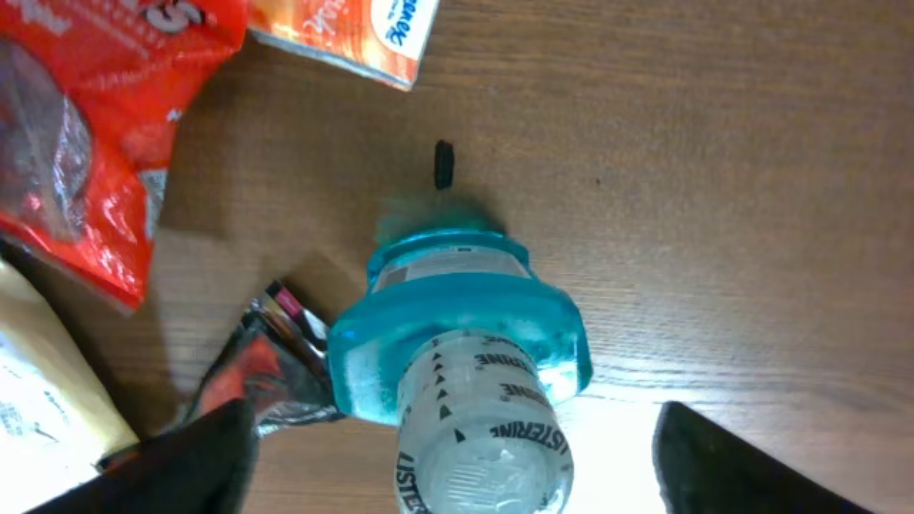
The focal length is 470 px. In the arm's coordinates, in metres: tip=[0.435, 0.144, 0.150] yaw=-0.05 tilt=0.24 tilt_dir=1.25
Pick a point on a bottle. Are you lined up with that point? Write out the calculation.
Bottle: at (467, 306)
Going straight down, the gripper lands at: (451, 425)
Gap right in the image ≈ 0.005 m
Gap up in the image ≈ 0.016 m
Image right, in the arm's axes = (cos(yaw), sin(yaw)) = (cos(-0.05), sin(-0.05)) = (0.999, -0.050)
Image up, in the arm's axes = (-sin(yaw), cos(yaw)) = (0.050, 0.999)
Move = gap right × image right + gap up × image up = 0.005 × (0.999, -0.050) + 0.016 × (0.050, 0.999) = (0.006, 0.016) m
Target = tip + move = (0.435, 0.144) + (0.006, 0.016) = (0.441, 0.160) m
Length of the move = √(0.006² + 0.016²) = 0.017 m
Lined up (within 0.02 m)? 0.017 < 0.02, so yes
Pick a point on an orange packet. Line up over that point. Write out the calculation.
Orange packet: at (360, 34)
Going straight down, the gripper lands at: (451, 425)
Gap right in the image ≈ -0.032 m
Gap up in the image ≈ 0.105 m
Image right, in the arm's axes = (cos(yaw), sin(yaw)) = (cos(-0.05), sin(-0.05)) = (0.999, -0.050)
Image up, in the arm's axes = (-sin(yaw), cos(yaw)) = (0.050, 0.999)
Move = gap right × image right + gap up × image up = -0.032 × (0.999, -0.050) + 0.105 × (0.050, 0.999) = (-0.027, 0.106) m
Target = tip + move = (0.435, 0.144) + (-0.027, 0.106) = (0.408, 0.250) m
Length of the move = √((-0.027)² + 0.106²) = 0.109 m
Already lined up (within 0.02 m)? 0.109 ≥ 0.02, so no
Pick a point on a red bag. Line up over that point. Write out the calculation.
Red bag: at (109, 62)
Going straight down, the gripper lands at: (451, 425)
Gap right in the image ≈ -0.122 m
Gap up in the image ≈ 0.088 m
Image right, in the arm's axes = (cos(yaw), sin(yaw)) = (cos(-0.05), sin(-0.05)) = (0.999, -0.050)
Image up, in the arm's axes = (-sin(yaw), cos(yaw)) = (0.050, 0.999)
Move = gap right × image right + gap up × image up = -0.122 × (0.999, -0.050) + 0.088 × (0.050, 0.999) = (-0.117, 0.094) m
Target = tip + move = (0.435, 0.144) + (-0.117, 0.094) = (0.318, 0.238) m
Length of the move = √((-0.117)² + 0.094²) = 0.150 m
Already lined up (within 0.02 m)? 0.150 ≥ 0.02, so no
